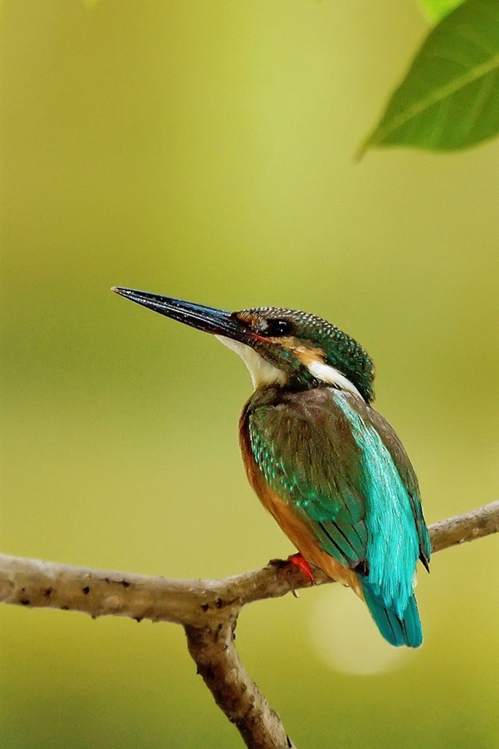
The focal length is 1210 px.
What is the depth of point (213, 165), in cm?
45.7
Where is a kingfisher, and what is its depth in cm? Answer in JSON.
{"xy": [324, 452], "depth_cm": 35.2}
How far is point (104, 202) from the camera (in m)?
0.45
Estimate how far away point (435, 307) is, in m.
0.47
